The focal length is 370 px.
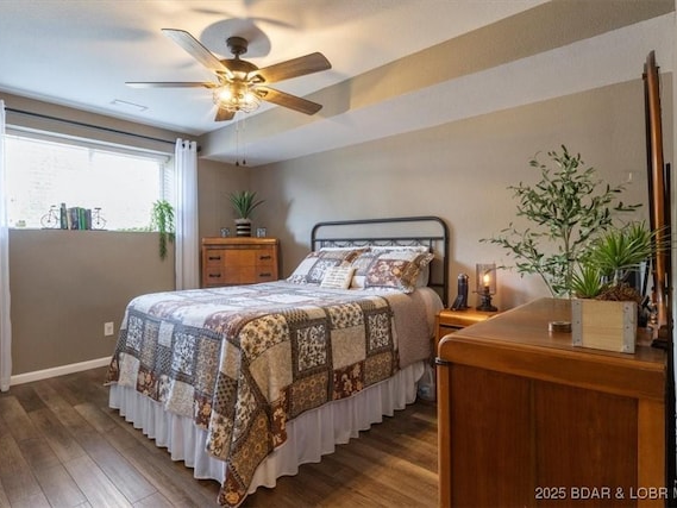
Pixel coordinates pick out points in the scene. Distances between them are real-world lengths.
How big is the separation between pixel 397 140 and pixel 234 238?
2.14 metres

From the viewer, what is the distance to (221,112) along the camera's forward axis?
2678 millimetres

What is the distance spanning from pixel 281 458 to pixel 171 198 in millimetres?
3432

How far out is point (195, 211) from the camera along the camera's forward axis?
4.31 m

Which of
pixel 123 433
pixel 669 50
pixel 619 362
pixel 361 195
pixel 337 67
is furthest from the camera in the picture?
pixel 361 195

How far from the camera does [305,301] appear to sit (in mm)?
2446

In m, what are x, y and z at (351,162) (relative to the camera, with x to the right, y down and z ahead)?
(0.14, -0.99, 4.00)

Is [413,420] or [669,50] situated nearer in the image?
[669,50]

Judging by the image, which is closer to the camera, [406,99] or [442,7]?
[442,7]

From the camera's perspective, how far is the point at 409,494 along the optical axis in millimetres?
1805

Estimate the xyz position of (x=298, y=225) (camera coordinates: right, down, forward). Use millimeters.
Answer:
(-508, -354, 4566)

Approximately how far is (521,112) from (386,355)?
214 cm

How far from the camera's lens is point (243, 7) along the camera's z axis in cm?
208

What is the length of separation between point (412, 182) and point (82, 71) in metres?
2.89

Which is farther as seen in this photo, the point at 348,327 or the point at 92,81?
the point at 92,81

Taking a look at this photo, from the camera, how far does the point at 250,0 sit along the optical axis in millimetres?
2022

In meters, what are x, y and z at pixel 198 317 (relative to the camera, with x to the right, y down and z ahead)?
(-0.79, 0.35, 2.03)

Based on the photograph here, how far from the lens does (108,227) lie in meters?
3.88

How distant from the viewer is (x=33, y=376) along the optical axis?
328 centimetres

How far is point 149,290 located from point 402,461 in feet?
10.8

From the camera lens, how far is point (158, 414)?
7.24ft

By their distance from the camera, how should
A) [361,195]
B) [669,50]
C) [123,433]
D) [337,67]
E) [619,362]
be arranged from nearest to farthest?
[619,362], [669,50], [123,433], [337,67], [361,195]

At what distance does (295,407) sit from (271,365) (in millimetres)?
301
